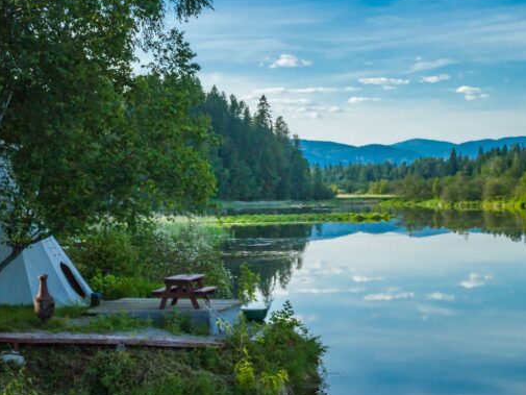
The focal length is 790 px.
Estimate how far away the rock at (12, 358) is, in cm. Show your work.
Opposite edges: (0, 355), (25, 361)
True size ≈ 37.8 cm
Size in the image = sqrt((25 - 0)^2 + (361 - 355)^2) = 26 px
Depth = focal length * true size / size in the image = 790 * 37.8 / 26 = 1148.5 cm
